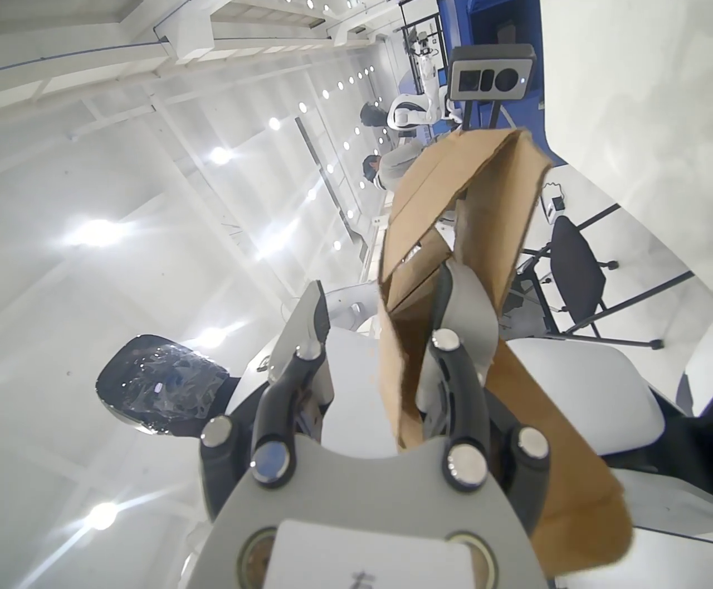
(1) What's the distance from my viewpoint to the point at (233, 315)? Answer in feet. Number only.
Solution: 13.7
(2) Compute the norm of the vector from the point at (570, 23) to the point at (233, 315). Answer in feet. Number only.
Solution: 15.0
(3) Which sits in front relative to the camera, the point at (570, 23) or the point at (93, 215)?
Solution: point at (570, 23)
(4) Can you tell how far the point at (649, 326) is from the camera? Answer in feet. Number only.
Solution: 4.2
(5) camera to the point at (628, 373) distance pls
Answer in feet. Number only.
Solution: 1.2
